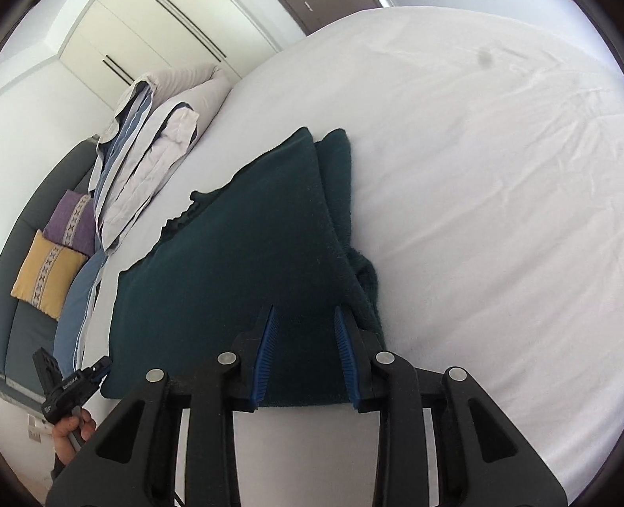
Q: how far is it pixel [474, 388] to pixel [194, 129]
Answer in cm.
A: Roughly 76.1 cm in a straight line.
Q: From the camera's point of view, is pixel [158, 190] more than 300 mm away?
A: Yes.
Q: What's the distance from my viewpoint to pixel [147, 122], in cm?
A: 56.2 cm from the camera.
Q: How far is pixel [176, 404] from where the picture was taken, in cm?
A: It's roughly 6.1 cm from the lens.
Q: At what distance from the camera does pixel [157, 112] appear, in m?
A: Somewhere near 0.549 m.
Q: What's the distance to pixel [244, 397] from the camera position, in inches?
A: Its depth is about 2.6 in.
